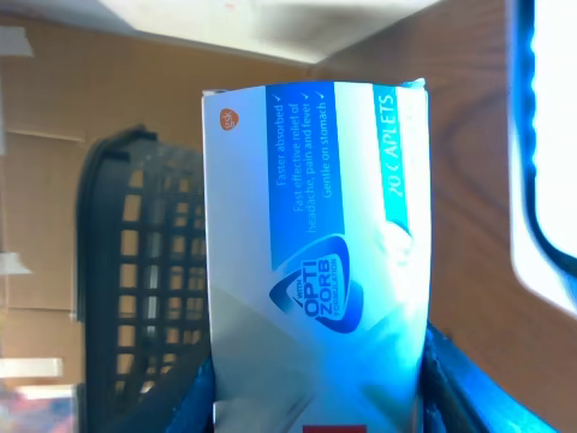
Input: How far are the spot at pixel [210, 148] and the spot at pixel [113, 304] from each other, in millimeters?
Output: 378
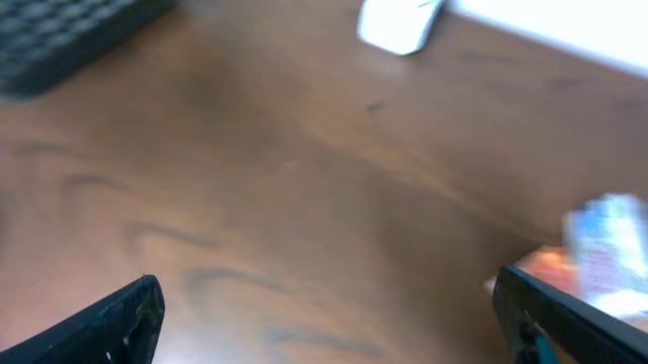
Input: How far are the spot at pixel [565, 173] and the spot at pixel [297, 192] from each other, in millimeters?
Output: 327
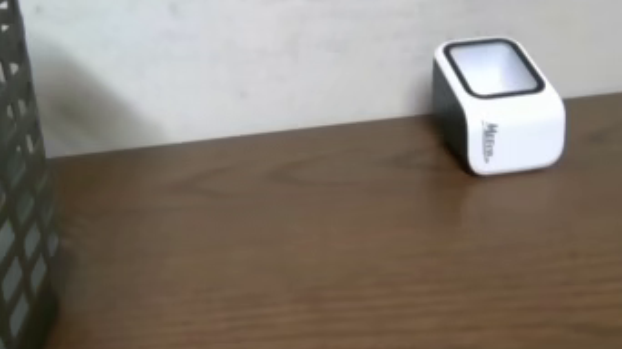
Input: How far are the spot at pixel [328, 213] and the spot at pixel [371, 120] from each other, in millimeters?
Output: 195
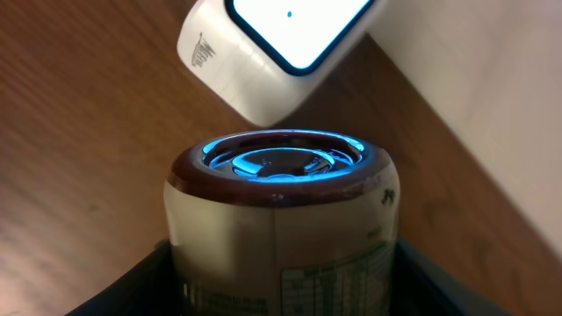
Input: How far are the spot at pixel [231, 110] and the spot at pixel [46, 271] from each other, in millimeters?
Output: 168
